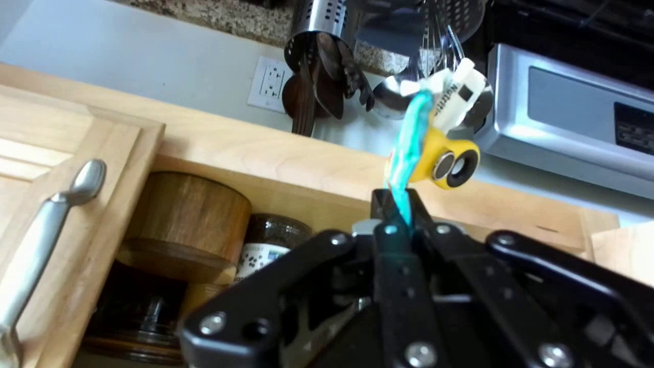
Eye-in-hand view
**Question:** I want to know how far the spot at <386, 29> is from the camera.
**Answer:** 46.5cm from the camera.

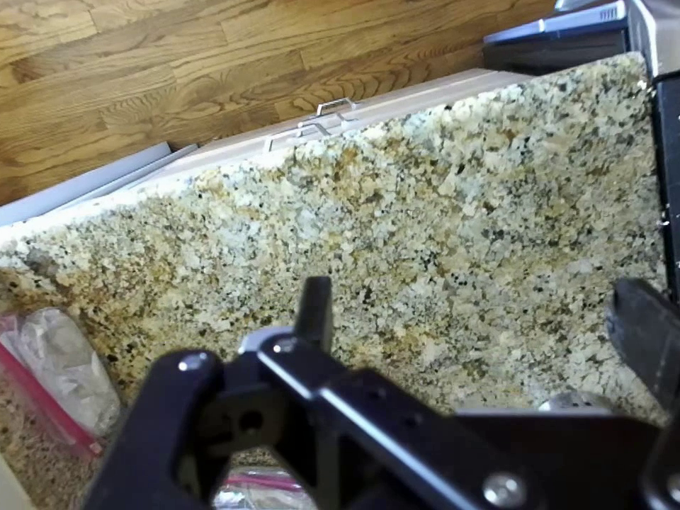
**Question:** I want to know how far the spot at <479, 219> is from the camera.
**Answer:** 56.3cm from the camera.

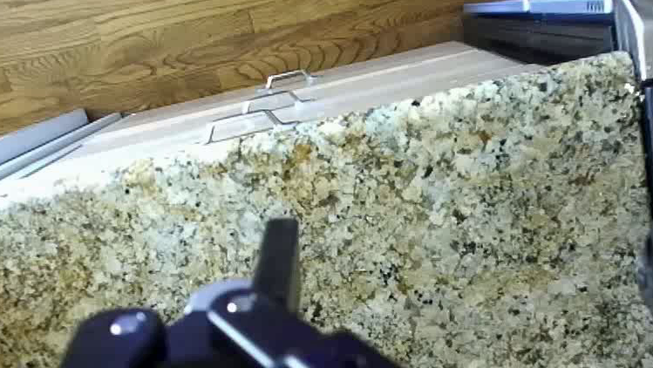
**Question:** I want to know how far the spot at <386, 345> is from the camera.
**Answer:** 64.6cm from the camera.

